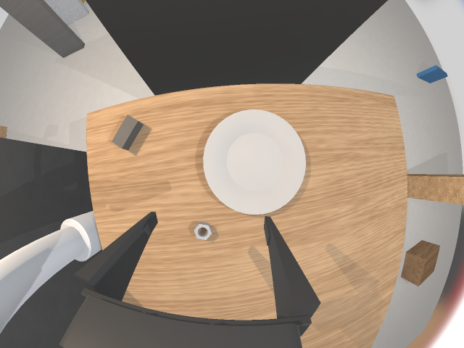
In gripper-forward terms, how far away is the plate at <254, 162> from the tips? (Unit: cm) Answer: approximately 14.9 centimetres
In gripper-forward terms, how far away is the block at <127, 133> from the tips? (Unit: cm) Answer: approximately 12.0 centimetres
In gripper-forward terms, how far away is the nut at <201, 235> from the tips? (Unit: cm) Answer: approximately 9.4 centimetres
In gripper-forward terms, how far away is point <320, 281> from the tips? (Unit: cm) Answer: approximately 8.4 centimetres
In gripper-forward terms, how far away is point <214, 212> from the tips? (Unit: cm) Answer: approximately 11.7 centimetres
In gripper-forward terms, how far away is point <204, 201> from the tips? (Unit: cm) Answer: approximately 12.1 centimetres
